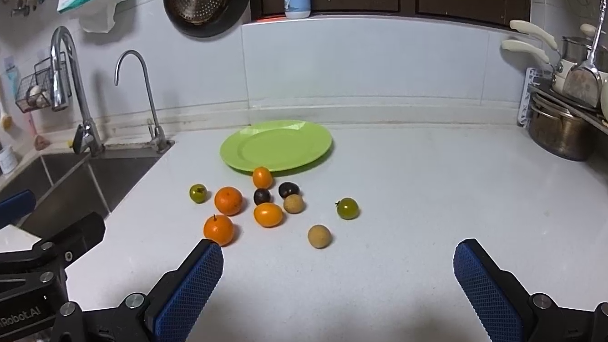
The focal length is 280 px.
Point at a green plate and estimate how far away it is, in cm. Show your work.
Position in the image: (285, 145)
Opposite edges: (219, 151), (332, 140)
Span in pixels = √((332 - 219)² + (151 - 140)²) = 114 px
True span ≈ 21.5 cm
Depth = focal length · true span / span in pixels = 280 · 21.5 / 114 = 52.8 cm
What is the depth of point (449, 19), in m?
0.601
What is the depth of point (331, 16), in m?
0.578
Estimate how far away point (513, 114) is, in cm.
64.2
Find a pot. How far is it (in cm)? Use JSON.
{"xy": [560, 132], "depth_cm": 47.7}
